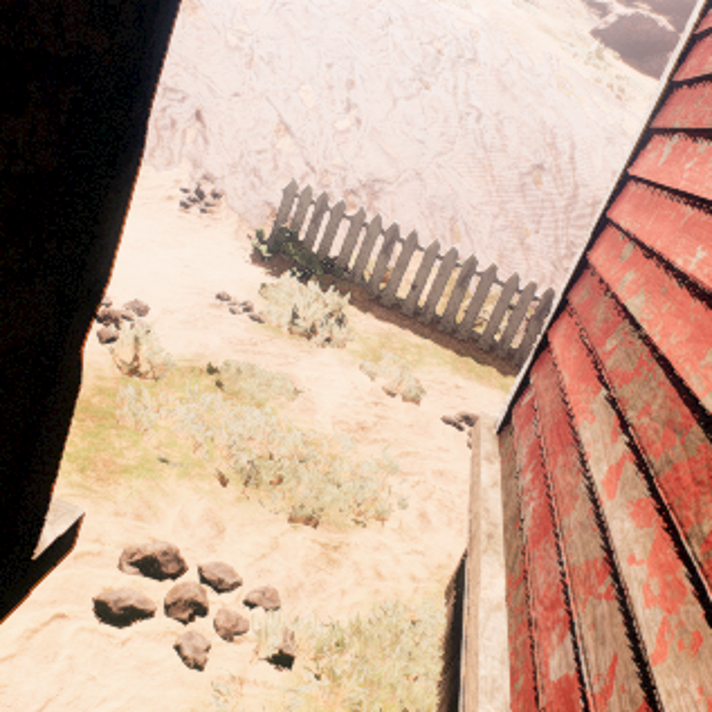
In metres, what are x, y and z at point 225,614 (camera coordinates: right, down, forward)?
(-0.60, 1.17, 3.37)

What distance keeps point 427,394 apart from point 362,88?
723cm

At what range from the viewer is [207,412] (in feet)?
16.5

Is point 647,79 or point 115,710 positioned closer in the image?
point 115,710

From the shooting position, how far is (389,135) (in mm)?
11697

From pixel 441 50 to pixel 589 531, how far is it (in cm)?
1295

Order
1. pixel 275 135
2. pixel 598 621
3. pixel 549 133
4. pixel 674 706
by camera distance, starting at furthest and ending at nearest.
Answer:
pixel 549 133
pixel 275 135
pixel 598 621
pixel 674 706

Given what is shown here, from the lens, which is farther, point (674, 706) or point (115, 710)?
point (115, 710)

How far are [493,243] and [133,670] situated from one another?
30.6 ft

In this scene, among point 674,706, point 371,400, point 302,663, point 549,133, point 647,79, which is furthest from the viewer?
point 647,79

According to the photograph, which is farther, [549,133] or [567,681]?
[549,133]

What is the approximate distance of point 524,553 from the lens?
258cm

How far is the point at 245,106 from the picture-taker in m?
10.9

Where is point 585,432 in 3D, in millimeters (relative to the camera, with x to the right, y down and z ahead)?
(754, 243, 2393)

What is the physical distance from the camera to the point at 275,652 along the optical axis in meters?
3.18

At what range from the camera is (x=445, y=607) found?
3.95m

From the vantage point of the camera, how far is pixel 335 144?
11.2 metres

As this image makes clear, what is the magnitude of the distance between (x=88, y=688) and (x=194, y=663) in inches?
16.8

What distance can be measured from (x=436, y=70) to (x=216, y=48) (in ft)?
13.4

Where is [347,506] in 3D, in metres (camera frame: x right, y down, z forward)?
(-0.06, 0.91, 4.48)

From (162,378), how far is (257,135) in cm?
657

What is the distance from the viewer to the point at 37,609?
310cm

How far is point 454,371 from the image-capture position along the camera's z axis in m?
7.78
